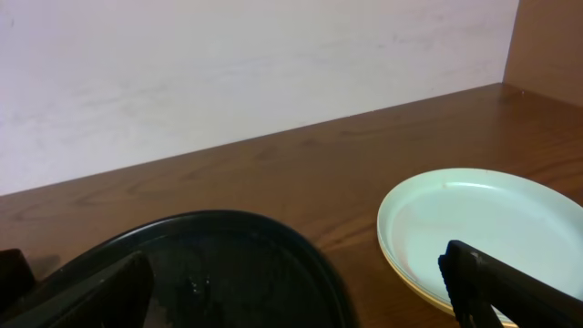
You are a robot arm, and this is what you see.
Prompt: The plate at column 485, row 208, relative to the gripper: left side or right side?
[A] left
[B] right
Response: [B]

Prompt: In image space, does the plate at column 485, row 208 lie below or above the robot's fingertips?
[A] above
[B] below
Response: [A]

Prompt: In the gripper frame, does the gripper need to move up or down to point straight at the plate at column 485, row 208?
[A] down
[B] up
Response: [A]

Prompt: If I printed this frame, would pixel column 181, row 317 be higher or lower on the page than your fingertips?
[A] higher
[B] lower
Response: [B]

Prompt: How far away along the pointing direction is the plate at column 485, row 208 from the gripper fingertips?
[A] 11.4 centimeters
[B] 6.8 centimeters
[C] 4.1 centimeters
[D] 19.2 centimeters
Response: [D]

